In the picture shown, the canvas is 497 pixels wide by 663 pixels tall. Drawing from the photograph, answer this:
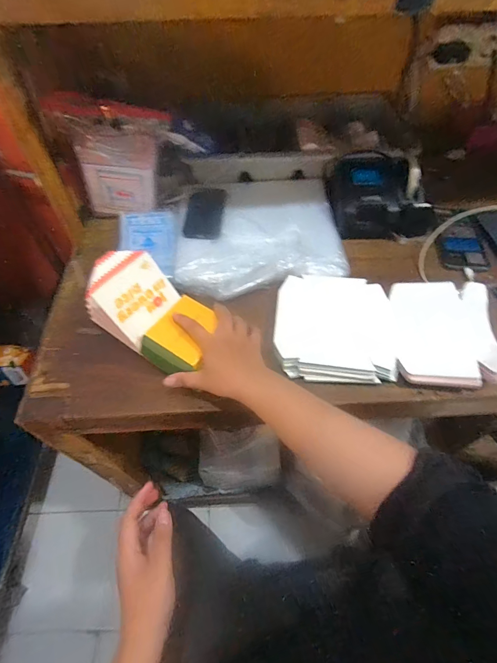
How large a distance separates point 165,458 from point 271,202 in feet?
2.425

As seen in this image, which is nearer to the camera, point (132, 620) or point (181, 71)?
point (132, 620)

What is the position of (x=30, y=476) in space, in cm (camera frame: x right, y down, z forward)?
(-68.3, 45.4, 107.7)

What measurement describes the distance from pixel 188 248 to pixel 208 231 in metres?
0.058

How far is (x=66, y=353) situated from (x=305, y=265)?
41.2 centimetres

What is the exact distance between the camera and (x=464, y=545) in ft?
0.956

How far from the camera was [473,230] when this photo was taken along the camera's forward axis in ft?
2.118

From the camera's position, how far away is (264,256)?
610mm

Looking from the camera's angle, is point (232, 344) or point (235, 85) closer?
point (232, 344)

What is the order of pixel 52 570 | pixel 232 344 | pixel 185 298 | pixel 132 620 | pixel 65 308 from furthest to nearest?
pixel 52 570
pixel 65 308
pixel 185 298
pixel 232 344
pixel 132 620

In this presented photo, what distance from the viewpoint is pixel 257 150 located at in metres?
0.724

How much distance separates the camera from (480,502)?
0.950 ft

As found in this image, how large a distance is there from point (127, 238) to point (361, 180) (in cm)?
46.5

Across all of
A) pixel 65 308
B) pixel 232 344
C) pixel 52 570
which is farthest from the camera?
pixel 52 570

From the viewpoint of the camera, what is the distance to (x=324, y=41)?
2.204 ft

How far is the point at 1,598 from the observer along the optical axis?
0.918 meters

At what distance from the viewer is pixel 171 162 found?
2.259 feet

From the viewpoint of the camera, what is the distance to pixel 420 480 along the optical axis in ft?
1.065

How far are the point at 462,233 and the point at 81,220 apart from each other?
723mm

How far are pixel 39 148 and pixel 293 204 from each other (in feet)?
1.499

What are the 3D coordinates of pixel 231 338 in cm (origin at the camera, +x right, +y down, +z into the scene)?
(-2.3, 1.0, 46.3)

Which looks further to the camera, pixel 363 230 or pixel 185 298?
pixel 363 230

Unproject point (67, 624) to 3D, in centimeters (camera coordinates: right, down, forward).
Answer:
(-53.2, 86.1, 101.2)
